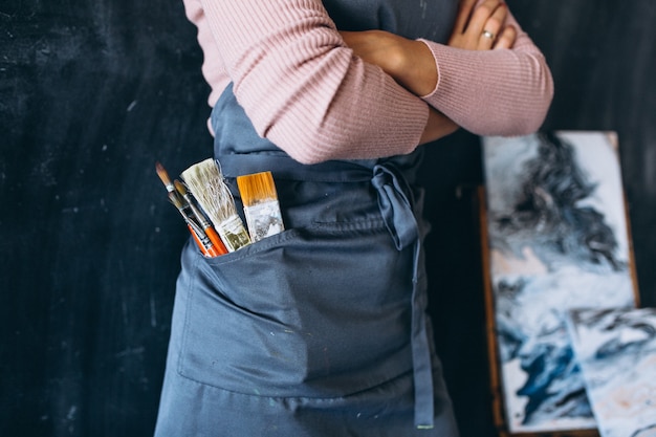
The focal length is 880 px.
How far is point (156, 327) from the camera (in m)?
1.56
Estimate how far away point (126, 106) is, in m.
1.45
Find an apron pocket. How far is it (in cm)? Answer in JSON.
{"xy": [300, 312], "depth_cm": 121.7}
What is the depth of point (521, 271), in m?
1.72
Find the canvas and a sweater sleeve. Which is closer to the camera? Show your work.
Canvas: at (550, 266), depth ≈ 172.8 cm
Sweater sleeve: at (493, 87), depth ≈ 125.8 cm
Compare the depths: 125.8 < 172.8
Closer to the camera: sweater sleeve
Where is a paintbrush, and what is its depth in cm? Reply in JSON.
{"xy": [216, 202], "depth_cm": 120.2}
